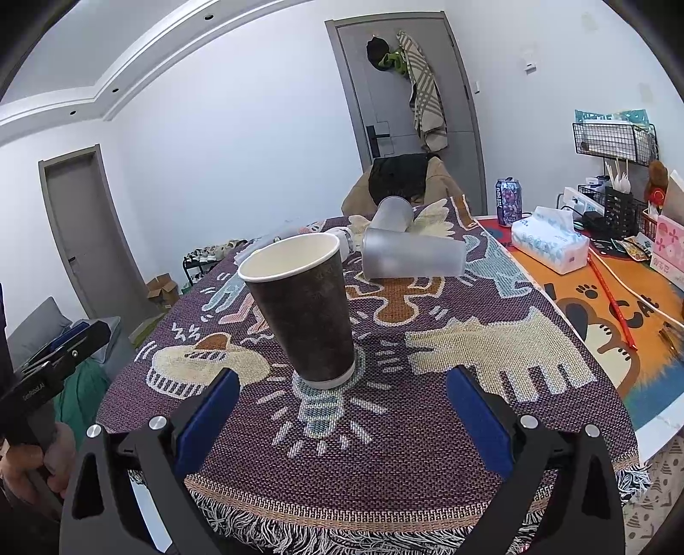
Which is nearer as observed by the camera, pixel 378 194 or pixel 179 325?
pixel 179 325

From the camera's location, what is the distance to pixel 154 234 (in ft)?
7.013

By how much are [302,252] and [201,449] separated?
19.6 centimetres

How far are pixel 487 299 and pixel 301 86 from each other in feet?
6.279

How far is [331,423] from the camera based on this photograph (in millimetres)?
212

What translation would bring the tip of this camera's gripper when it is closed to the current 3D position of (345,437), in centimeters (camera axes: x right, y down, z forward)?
(0.2, 8.5, 6.7)

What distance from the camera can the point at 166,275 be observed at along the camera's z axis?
7.720 ft

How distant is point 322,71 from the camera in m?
1.356

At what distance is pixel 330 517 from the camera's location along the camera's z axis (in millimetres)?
135

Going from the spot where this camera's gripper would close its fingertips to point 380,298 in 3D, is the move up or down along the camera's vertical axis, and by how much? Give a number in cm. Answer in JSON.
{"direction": "up", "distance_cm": 2.8}

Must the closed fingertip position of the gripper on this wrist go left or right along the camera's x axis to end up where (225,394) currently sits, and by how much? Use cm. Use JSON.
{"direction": "left", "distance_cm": 5.0}

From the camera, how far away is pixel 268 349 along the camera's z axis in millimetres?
323

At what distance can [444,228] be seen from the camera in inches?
22.67

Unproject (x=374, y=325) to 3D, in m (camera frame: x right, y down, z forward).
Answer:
(0.041, 0.042, 0.321)

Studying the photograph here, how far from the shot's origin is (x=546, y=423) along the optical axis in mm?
146

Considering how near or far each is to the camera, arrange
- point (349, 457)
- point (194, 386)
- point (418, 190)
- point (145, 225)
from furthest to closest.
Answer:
1. point (145, 225)
2. point (418, 190)
3. point (194, 386)
4. point (349, 457)

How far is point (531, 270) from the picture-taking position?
0.352 metres

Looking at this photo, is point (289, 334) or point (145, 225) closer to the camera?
point (289, 334)

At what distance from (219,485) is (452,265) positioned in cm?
39.6

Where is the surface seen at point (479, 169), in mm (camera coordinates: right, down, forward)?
(1010, -898, 1575)

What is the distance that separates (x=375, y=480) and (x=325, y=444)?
54 mm

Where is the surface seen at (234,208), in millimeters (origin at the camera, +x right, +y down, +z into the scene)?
(-879, -692, 1950)

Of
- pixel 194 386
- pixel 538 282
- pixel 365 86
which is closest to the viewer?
pixel 194 386

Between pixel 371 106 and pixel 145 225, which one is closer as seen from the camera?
pixel 371 106

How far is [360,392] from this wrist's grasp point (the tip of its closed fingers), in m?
0.124

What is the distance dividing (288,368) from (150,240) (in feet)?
9.131

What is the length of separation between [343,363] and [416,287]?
189mm
